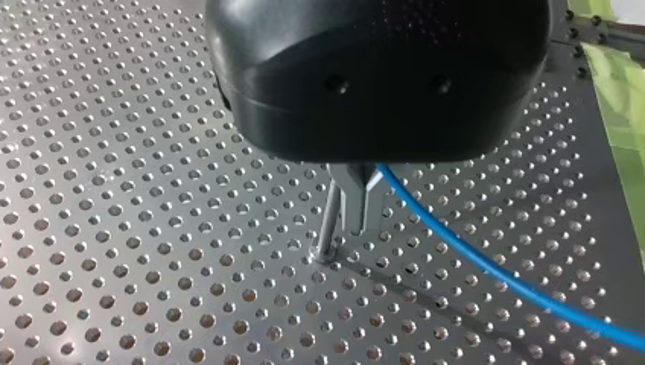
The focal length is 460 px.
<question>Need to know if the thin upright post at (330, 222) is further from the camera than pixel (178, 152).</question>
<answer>No</answer>
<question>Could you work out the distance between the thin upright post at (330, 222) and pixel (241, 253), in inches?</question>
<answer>Approximately 3 inches</answer>
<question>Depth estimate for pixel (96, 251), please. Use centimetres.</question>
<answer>Approximately 29 centimetres</answer>
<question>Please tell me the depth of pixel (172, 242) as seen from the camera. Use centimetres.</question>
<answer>Approximately 30 centimetres</answer>
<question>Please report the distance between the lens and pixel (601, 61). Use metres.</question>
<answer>Approximately 0.45 metres</answer>
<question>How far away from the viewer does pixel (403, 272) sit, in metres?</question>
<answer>Approximately 0.31 metres</answer>
